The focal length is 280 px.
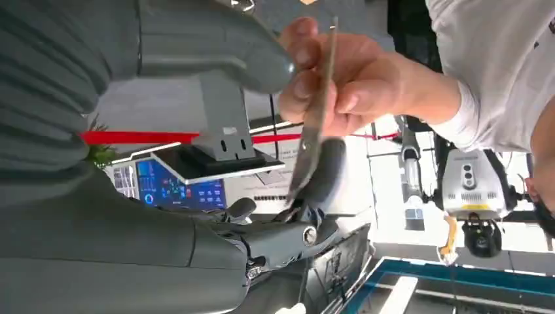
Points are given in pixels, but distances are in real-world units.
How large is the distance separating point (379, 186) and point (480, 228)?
13.866 feet

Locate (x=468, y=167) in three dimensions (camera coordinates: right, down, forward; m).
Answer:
(1.018, 0.047, 1.498)

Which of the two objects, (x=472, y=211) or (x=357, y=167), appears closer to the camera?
(x=472, y=211)

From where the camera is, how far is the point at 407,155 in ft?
5.68

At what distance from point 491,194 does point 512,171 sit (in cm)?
17.7

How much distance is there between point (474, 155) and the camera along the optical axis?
1.49 metres

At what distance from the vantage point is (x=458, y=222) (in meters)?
1.59

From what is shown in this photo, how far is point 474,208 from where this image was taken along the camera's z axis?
149.4cm

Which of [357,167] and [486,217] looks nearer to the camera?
[486,217]

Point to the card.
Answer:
(315, 118)

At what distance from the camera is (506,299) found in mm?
3362

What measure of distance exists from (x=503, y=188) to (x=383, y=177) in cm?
433.9

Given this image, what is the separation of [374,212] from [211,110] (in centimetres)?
525.7

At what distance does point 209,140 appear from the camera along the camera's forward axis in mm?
1179

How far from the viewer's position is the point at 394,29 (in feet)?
2.98

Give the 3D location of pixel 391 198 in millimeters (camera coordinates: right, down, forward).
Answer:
(2229, 781, 5577)

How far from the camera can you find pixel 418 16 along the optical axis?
891 mm
